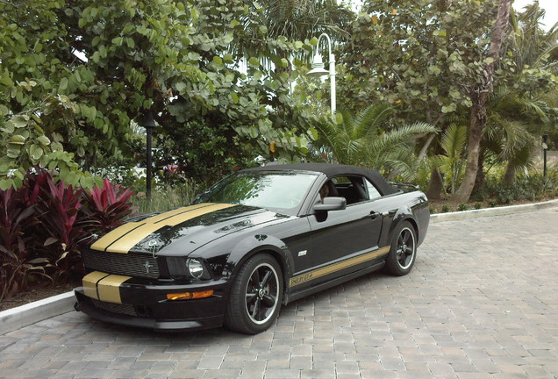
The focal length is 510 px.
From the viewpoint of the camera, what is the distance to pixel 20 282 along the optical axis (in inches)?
210

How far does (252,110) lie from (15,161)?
4345mm

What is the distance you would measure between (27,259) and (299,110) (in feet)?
18.2

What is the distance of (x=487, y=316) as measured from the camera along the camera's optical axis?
5.01 metres

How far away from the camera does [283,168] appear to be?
5930 millimetres

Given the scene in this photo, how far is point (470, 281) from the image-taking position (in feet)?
21.1

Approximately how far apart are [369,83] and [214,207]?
1010cm

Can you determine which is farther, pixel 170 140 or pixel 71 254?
pixel 170 140

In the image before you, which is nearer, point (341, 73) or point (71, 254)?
point (71, 254)

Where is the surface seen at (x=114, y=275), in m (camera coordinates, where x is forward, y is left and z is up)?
(4.39, 1.40, -0.74)

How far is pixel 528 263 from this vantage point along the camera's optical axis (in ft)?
24.5

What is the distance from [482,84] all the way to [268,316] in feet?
36.9

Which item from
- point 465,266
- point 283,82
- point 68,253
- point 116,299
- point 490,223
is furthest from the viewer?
point 490,223

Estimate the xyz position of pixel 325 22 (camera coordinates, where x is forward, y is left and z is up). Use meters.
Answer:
(20.34, -1.86, 6.61)

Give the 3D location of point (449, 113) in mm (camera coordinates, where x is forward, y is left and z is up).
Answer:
(15172, -5032, 2238)

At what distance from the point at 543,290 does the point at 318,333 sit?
3067 mm

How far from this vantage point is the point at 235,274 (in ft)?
14.0

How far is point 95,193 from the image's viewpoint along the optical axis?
5.90 metres

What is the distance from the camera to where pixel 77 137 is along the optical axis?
7367 millimetres

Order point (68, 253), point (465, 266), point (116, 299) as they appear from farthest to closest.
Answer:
point (465, 266), point (68, 253), point (116, 299)

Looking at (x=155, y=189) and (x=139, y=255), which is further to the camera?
(x=155, y=189)

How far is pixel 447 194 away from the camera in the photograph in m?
16.2

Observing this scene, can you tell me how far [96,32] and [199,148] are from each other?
10.5ft
